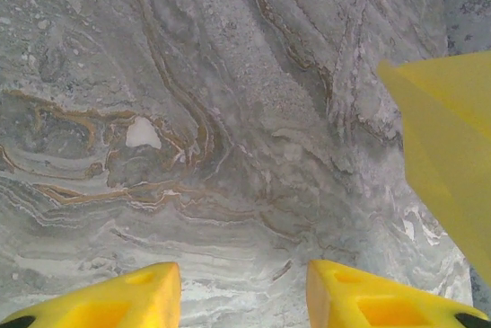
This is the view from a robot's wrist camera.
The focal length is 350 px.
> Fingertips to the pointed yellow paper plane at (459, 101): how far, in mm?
Distance is 207 millimetres.
